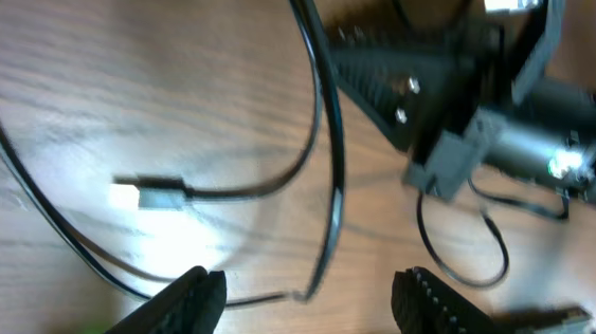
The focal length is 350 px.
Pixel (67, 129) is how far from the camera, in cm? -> 18.2
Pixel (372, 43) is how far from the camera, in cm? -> 18.8
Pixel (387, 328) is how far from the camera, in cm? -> 36.2
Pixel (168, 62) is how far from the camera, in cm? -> 18.8
